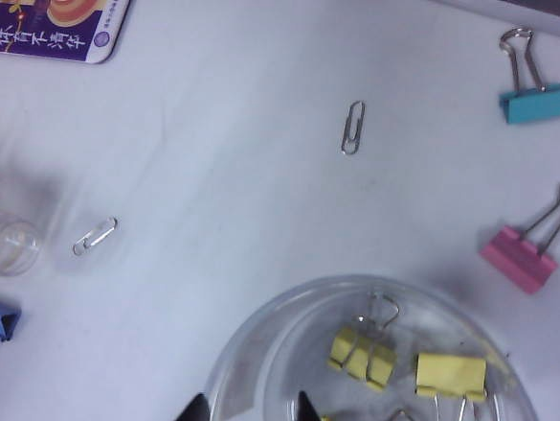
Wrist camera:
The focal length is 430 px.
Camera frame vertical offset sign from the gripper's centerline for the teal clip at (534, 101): up
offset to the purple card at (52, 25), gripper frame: left: 15.0 cm, then up: 4.7 cm, then forward: 23.7 cm
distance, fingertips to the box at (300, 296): 10.7 cm
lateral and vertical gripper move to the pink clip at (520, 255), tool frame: right: 9.8 cm, then down: 2.0 cm
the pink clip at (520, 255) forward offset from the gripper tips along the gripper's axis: 8.5 cm
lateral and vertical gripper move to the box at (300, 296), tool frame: right: 0.9 cm, then down: 5.1 cm
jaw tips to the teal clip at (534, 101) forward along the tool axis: 12.6 cm
